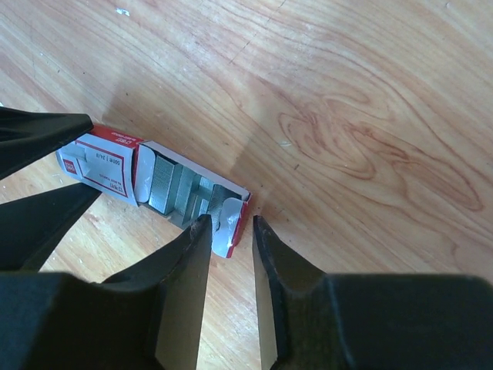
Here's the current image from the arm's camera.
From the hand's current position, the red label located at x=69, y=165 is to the left.
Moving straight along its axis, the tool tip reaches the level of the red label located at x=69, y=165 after 5.2 cm.
